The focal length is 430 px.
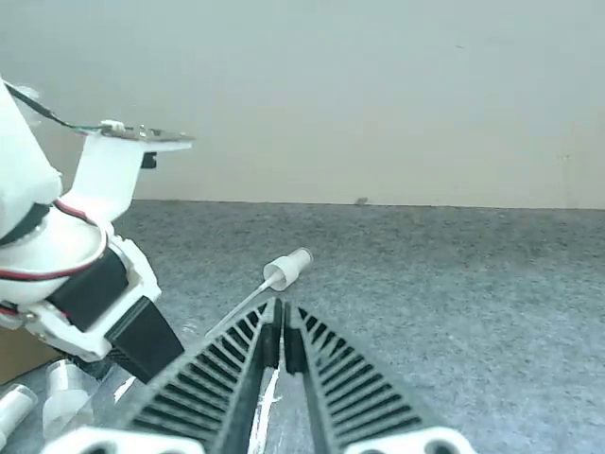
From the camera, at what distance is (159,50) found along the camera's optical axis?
39.1 centimetres

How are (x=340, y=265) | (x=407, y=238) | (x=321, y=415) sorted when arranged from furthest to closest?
(x=407, y=238)
(x=340, y=265)
(x=321, y=415)

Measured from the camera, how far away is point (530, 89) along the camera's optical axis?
37.8 centimetres

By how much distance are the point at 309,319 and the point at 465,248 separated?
0.289m

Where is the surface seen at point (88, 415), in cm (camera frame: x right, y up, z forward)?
(-12.2, -10.2, 23.1)

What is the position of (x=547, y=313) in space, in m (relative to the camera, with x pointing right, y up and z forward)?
(0.164, -0.060, 0.299)

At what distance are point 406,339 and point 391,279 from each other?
0.210ft

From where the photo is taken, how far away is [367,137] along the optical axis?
41.4 cm

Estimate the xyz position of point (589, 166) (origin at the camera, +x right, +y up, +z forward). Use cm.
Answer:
(26.3, 5.8, 40.7)

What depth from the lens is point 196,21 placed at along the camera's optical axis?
0.375m

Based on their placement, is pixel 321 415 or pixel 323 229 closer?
pixel 321 415

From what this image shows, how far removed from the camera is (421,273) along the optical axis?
0.341 m

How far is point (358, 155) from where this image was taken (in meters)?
0.424

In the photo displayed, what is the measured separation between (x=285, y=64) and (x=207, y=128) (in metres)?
0.101

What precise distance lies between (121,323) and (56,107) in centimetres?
34.6

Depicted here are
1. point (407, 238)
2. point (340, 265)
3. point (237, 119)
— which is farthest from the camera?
point (237, 119)

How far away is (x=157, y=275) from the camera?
346mm

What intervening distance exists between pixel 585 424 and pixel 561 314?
9.0 cm

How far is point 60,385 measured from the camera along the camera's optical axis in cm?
23.2

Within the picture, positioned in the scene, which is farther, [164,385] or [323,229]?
[323,229]

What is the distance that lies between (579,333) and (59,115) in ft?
1.626

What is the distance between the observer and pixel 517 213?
420 millimetres

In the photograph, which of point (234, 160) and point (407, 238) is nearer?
point (407, 238)
